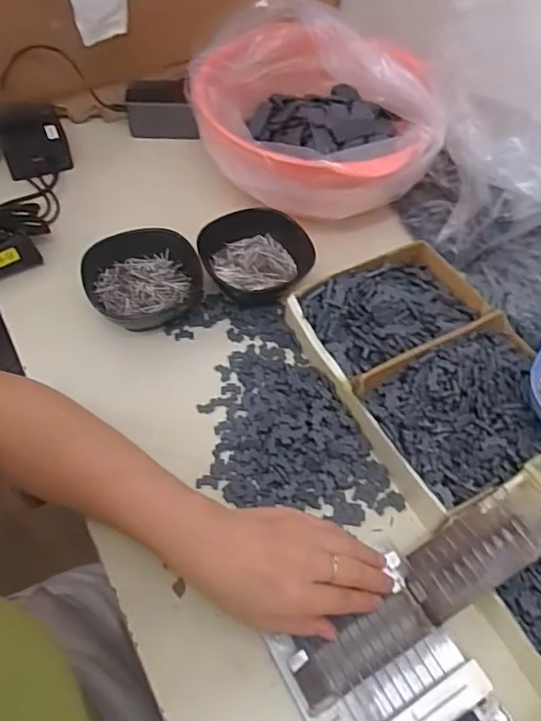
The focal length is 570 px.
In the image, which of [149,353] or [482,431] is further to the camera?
[149,353]

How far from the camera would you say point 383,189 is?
0.56 meters

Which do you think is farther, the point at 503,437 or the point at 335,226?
the point at 335,226

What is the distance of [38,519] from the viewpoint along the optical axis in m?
0.97

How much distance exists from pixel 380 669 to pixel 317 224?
17.25 inches

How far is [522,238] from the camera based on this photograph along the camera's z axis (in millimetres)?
562

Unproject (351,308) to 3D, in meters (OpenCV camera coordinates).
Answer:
(0.076, -0.049, 0.536)

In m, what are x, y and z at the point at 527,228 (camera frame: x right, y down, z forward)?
(0.250, -0.128, 0.554)

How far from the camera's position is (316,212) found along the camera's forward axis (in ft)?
1.95

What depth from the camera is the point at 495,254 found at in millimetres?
574

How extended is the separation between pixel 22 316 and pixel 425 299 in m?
0.40

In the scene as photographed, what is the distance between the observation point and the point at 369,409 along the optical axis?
18.38 inches

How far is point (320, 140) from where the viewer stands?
2.060ft

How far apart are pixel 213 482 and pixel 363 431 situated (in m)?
0.13

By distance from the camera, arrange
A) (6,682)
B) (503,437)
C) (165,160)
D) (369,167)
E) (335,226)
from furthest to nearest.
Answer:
(165,160) > (335,226) > (369,167) > (503,437) > (6,682)

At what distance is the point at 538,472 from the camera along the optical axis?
400 millimetres

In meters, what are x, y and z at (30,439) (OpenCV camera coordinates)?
(-0.173, 0.057, 0.409)

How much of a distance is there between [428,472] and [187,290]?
27.5cm

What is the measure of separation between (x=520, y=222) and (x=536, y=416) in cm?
20.3

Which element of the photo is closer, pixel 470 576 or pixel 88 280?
pixel 470 576

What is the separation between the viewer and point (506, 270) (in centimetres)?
54.9

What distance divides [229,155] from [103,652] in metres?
0.49

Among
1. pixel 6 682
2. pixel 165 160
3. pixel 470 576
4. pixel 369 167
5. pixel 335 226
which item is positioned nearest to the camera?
pixel 6 682
